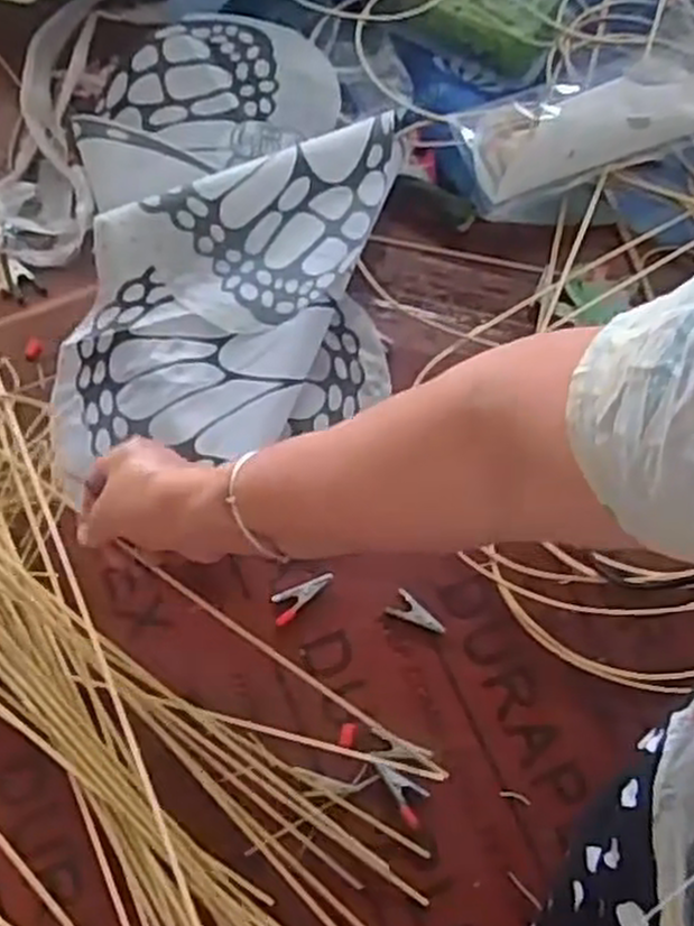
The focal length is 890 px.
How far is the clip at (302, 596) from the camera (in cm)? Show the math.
Edges: (271, 603), (333, 576)
True size ~ 4.6 cm
Size in pixels = sqrt((333 - 271)**2 + (603 - 576)**2) = 68 px
Depth = focal length * true size / size in pixels = 890 * 4.6 / 68 = 60.2 cm
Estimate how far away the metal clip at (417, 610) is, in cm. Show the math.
Edges: (397, 599), (445, 631)
True size ~ 3.9 cm
Size in pixels = sqrt((445 - 397)**2 + (631 - 599)**2) = 58 px
Depth = focal length * true size / size in pixels = 890 * 3.9 / 58 = 59.8 cm
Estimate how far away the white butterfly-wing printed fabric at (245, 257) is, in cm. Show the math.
Edges: (224, 14), (224, 460)
True size ~ 33.7 cm
Size in pixels = 460 - 14 = 446 px
Depth = focal length * true size / size in pixels = 890 * 33.7 / 446 = 67.2 cm
